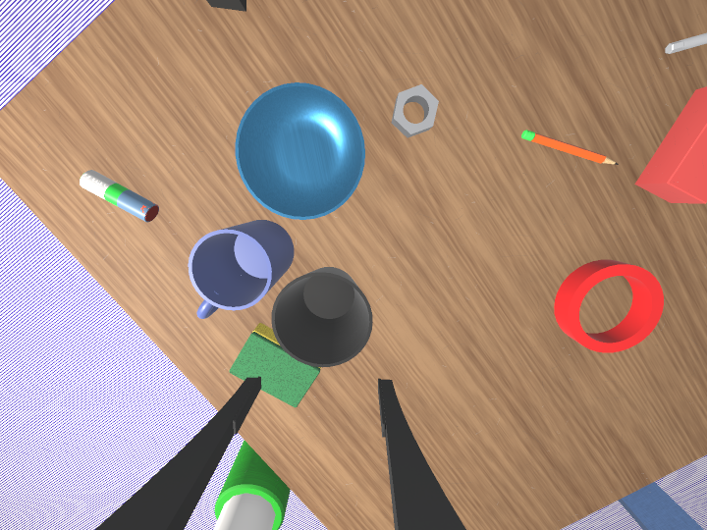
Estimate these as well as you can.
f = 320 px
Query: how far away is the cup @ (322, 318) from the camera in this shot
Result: approx. 360 mm
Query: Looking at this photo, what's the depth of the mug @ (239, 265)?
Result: approx. 347 mm
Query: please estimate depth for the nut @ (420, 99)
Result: approx. 302 mm
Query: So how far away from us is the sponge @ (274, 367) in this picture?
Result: approx. 345 mm
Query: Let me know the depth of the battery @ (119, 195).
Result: approx. 316 mm
